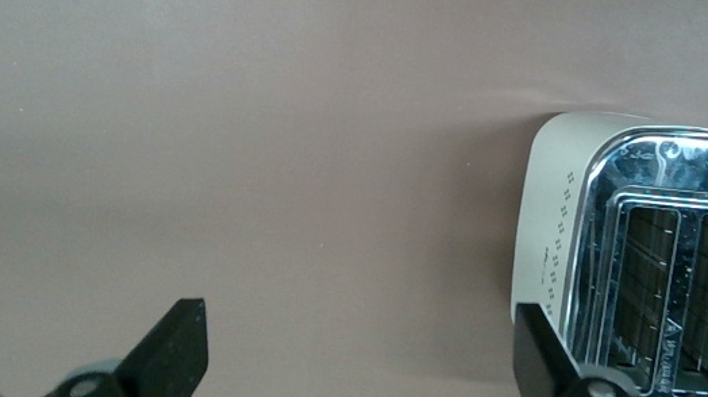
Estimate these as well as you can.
<question>Is the toaster further left than the gripper is?</question>
<answer>no</answer>
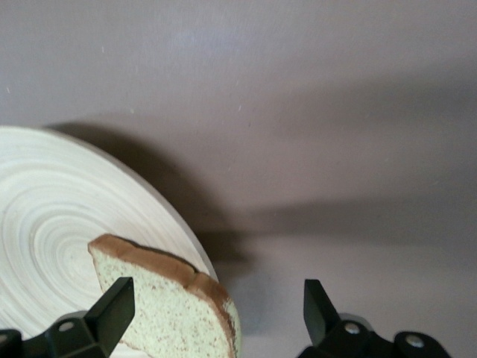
<question>Is the bread further left than the gripper is?</question>
<answer>yes</answer>
